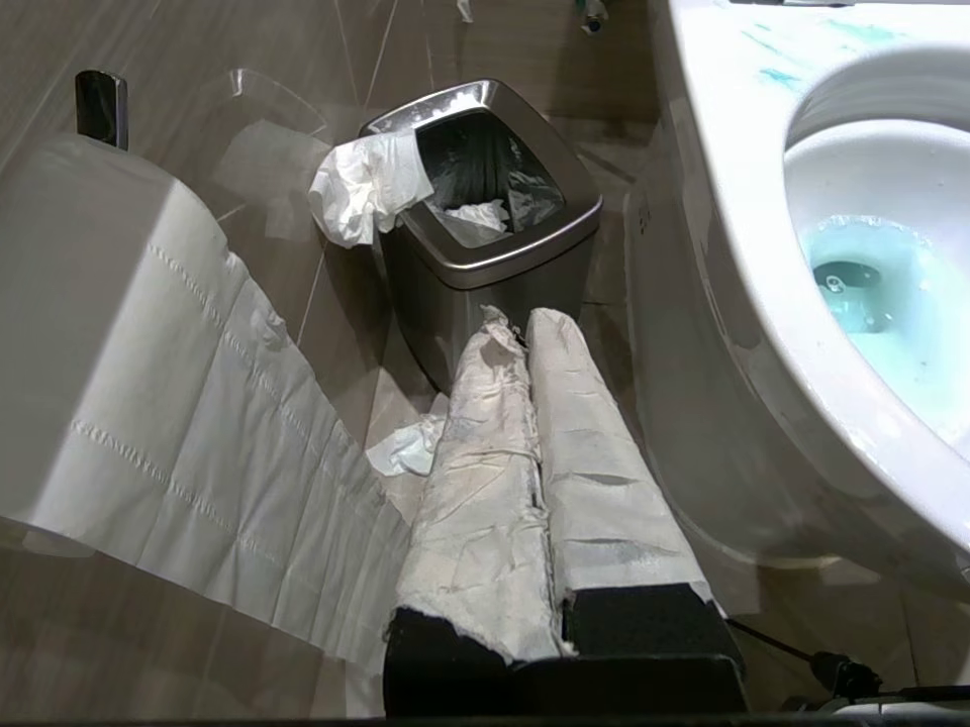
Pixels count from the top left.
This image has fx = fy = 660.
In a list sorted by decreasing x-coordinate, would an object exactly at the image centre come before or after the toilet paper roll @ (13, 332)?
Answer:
Before
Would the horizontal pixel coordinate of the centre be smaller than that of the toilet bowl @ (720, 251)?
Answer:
Yes
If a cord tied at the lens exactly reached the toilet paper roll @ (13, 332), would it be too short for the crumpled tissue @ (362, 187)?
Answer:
Yes
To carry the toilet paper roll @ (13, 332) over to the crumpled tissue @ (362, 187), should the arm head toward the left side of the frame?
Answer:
No
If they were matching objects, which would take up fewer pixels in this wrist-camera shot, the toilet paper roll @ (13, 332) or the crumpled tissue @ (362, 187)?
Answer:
The crumpled tissue
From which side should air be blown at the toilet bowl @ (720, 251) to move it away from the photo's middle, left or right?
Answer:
Left
